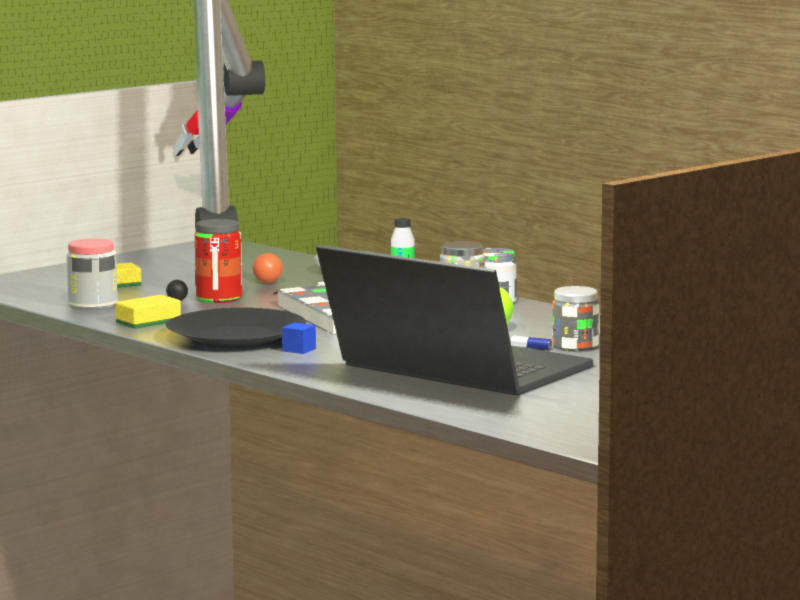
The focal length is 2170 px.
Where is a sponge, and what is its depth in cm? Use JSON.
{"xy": [147, 311], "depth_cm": 372.5}
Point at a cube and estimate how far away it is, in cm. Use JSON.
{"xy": [298, 338], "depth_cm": 353.0}
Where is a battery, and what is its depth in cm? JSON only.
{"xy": [531, 342], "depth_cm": 355.1}
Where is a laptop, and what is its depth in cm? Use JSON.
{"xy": [431, 323], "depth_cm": 330.0}
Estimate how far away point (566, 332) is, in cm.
353.3
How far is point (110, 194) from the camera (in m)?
4.326
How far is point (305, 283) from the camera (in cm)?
407.3
